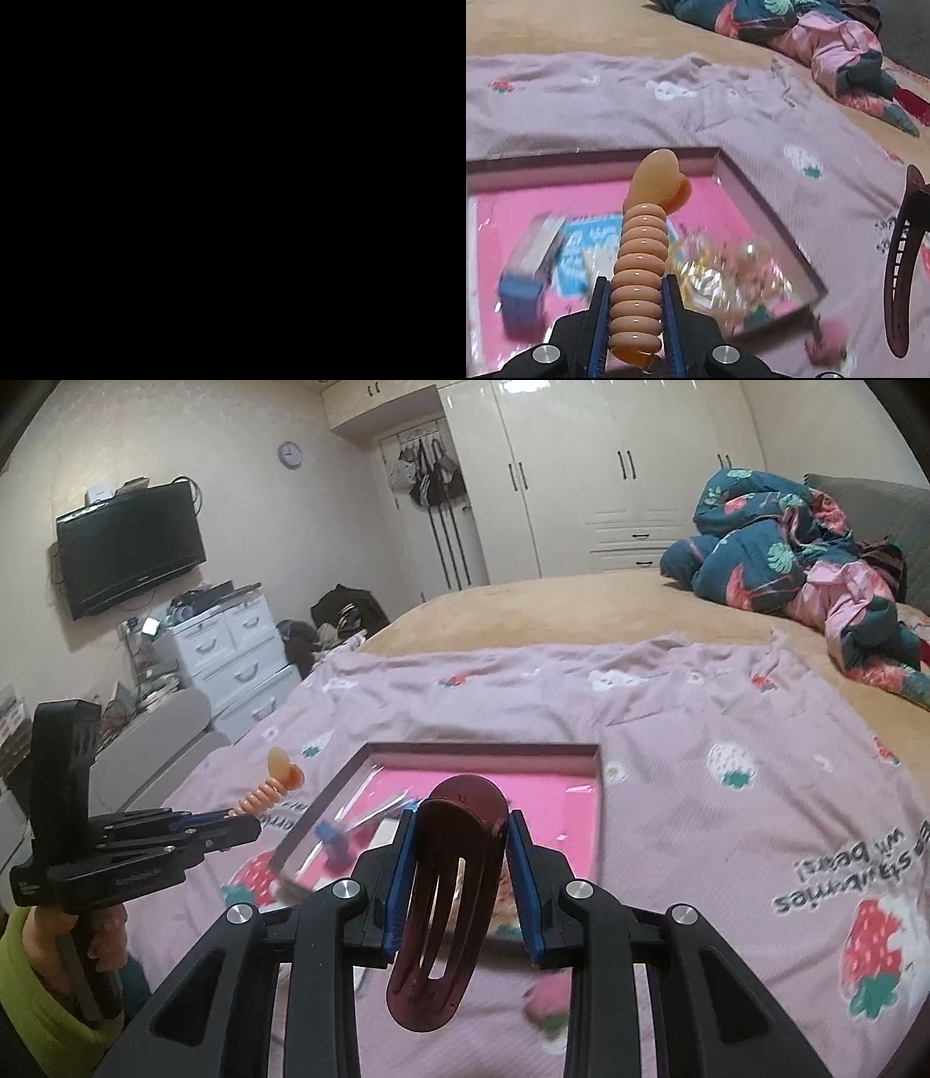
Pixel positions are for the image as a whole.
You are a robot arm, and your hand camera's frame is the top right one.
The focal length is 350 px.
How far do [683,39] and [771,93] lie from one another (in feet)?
1.38

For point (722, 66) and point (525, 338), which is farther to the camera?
point (722, 66)

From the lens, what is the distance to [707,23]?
3.882 feet

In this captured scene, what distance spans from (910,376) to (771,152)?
0.36 m

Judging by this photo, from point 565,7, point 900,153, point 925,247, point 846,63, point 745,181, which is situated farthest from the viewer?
point 565,7

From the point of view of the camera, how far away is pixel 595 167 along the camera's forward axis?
0.37m

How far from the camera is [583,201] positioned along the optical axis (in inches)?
13.70

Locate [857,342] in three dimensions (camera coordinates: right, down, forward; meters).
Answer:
(0.164, 0.145, 0.297)

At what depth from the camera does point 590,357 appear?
76 mm

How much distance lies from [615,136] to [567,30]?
0.59 m

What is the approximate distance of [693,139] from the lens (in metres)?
0.49

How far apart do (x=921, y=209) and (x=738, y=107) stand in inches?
19.35

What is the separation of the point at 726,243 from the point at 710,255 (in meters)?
0.04

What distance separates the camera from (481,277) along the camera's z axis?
0.797 ft

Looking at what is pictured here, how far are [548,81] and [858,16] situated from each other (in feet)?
5.43

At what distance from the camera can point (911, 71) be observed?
1.41m

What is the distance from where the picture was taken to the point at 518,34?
0.75 meters

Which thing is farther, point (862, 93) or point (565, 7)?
point (565, 7)

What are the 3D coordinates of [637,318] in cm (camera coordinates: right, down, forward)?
(-1.8, 3.9, 10.0)

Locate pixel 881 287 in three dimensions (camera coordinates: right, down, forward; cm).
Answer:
(22.3, 11.0, 36.3)

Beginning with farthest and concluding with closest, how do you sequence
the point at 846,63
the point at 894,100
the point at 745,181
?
the point at 894,100 → the point at 846,63 → the point at 745,181

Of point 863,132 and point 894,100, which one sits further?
point 894,100

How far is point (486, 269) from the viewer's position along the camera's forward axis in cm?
25.0
